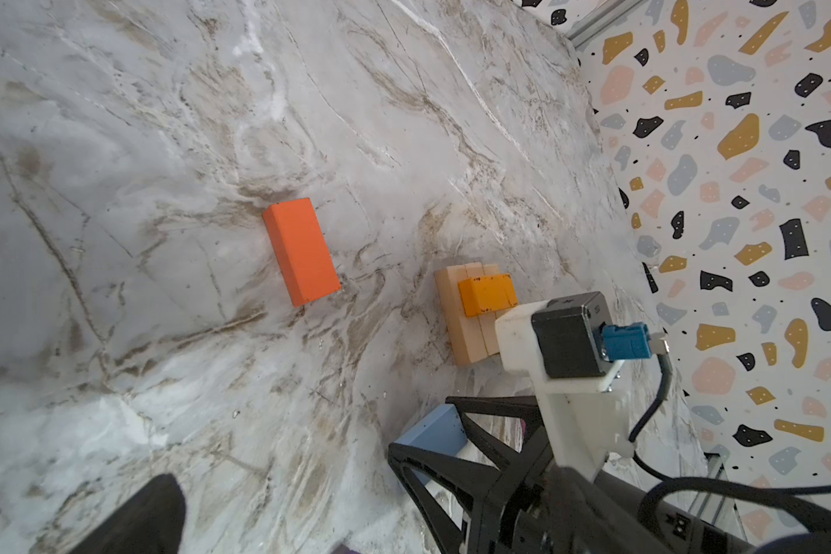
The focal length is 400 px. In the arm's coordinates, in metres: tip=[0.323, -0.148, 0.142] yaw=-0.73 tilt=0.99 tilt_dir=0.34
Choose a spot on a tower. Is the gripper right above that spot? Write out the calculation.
Tower: pixel (469, 338)
Where the gripper would land: (203, 466)
Error right in the image ≈ 0.193 m
Error up in the image ≈ 0.079 m
Image right, in the arm's axes = (cos(yaw), sin(yaw)) = (cos(-0.73), sin(-0.73)) = (0.745, -0.667)
Image up, in the arm's axes = (-sin(yaw), cos(yaw)) = (0.667, 0.745)
Move = error right × image right + error up × image up = 0.193 × (0.745, -0.667) + 0.079 × (0.667, 0.745) = (0.196, -0.070) m
New position = tip + move = (0.323, -0.148) + (0.196, -0.070) = (0.519, -0.218) m
Distance to move = √(0.196² + (-0.070)²) = 0.208 m
Lined up (within 0.02 m)? 0.208 ≥ 0.02, so no
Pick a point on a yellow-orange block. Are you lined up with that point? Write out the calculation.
Yellow-orange block: pixel (486, 295)
Where the gripper would land: (203, 466)
Error right in the image ≈ 0.200 m
Error up in the image ≈ 0.109 m
Image right, in the arm's axes = (cos(yaw), sin(yaw)) = (cos(-0.73), sin(-0.73)) = (0.745, -0.667)
Image up, in the arm's axes = (-sin(yaw), cos(yaw)) = (0.667, 0.745)
Move = error right × image right + error up × image up = 0.200 × (0.745, -0.667) + 0.109 × (0.667, 0.745) = (0.222, -0.052) m
New position = tip + move = (0.323, -0.148) + (0.222, -0.052) = (0.545, -0.200) m
Distance to move = √(0.222² + (-0.052)²) = 0.228 m
Lined up (within 0.02 m)? 0.228 ≥ 0.02, so no
